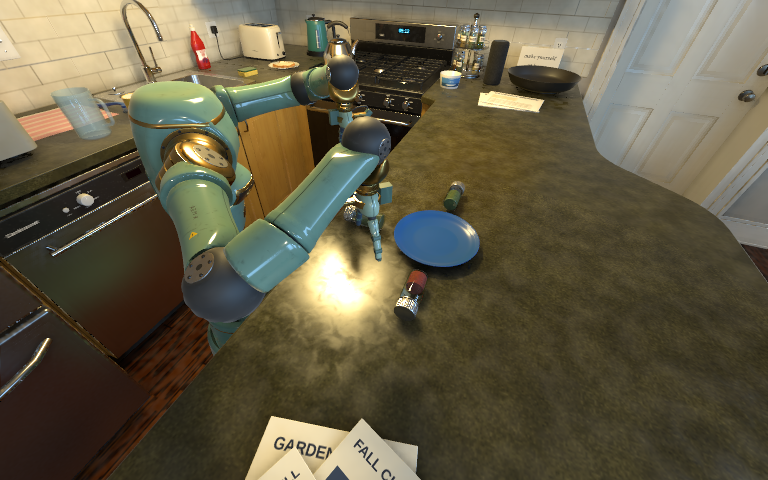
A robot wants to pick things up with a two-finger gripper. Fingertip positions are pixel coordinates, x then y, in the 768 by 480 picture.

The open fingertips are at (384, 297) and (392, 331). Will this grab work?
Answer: No

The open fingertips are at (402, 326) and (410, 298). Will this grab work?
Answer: Yes

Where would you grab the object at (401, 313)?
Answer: [[390, 321], [421, 304]]

